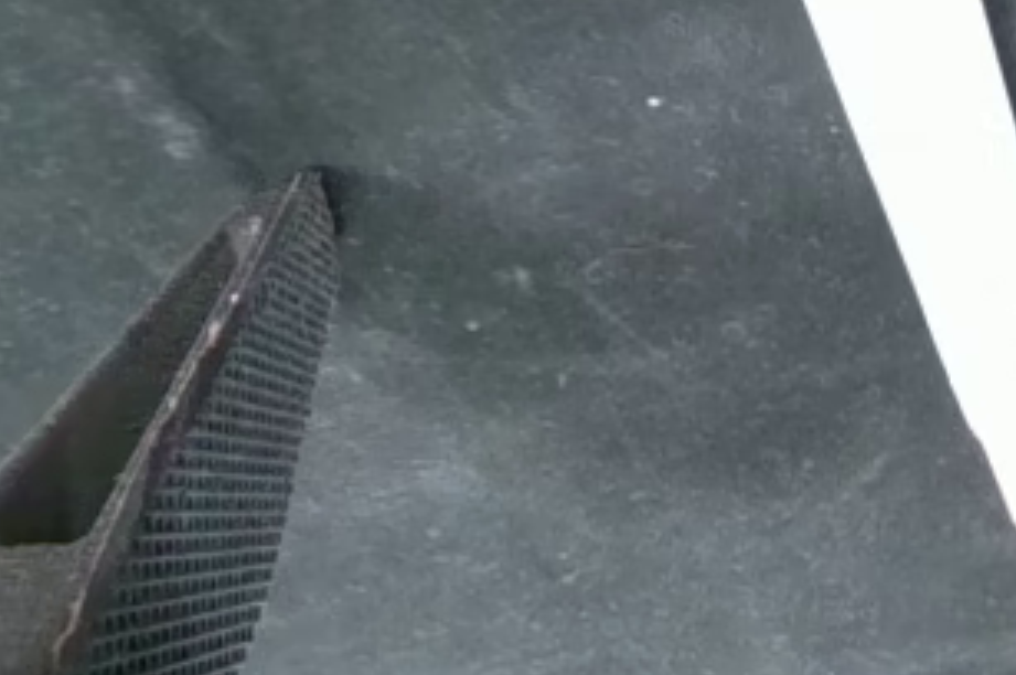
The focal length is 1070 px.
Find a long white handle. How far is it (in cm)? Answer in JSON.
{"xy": [928, 71], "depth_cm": 11.1}
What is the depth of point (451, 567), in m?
0.154
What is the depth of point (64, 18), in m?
0.098
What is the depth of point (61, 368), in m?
0.124
